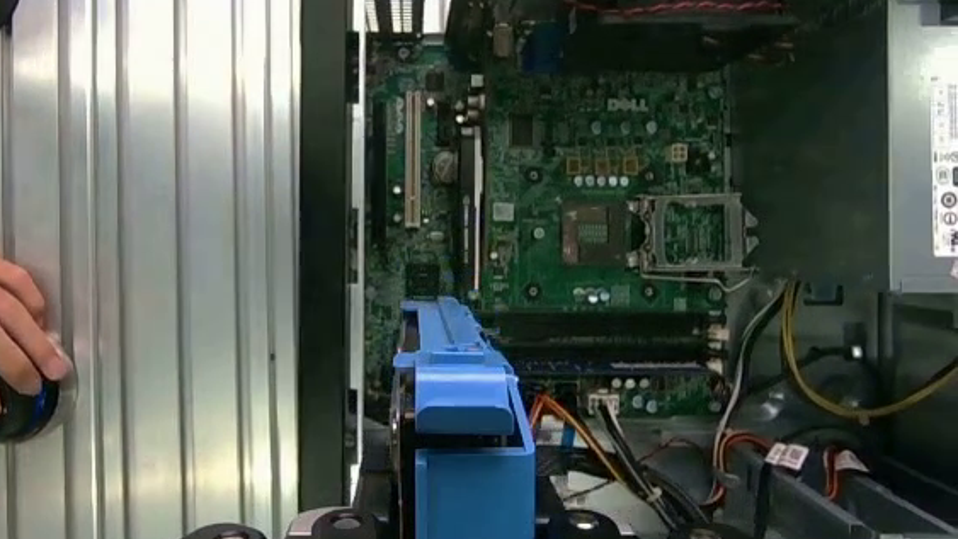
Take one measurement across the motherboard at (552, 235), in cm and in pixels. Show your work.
True span ≈ 20.2 cm
Edge pixels: (552, 389), (554, 73)
Apparent span = √((554 − 552)² + (389 − 73)²) = 316 px
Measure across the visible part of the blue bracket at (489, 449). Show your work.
True span ≈ 2.1 cm
Edge pixels: (416, 456), (533, 446)
Apparent span = √((533 − 416)² + (456 − 446)²) = 117 px
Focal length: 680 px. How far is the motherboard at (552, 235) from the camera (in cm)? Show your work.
Depth = focal length × true span ÷ apparent span = 680 × 20.2 ÷ 316 = 43.5 cm
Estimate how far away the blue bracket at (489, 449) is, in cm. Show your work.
Depth = focal length × true span ÷ apparent span = 680 × 2.1 ÷ 117 = 12.2 cm
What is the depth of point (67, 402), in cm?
44.8
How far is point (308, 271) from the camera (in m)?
0.278
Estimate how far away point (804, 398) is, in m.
0.405
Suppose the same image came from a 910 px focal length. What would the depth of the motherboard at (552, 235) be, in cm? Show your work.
Depth = focal length × true span ÷ apparent span = 910 × 20.2 ÷ 316 = 58.2 cm
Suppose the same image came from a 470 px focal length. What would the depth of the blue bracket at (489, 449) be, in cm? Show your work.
Depth = focal length × true span ÷ apparent span = 470 × 2.1 ÷ 117 = 8.4 cm
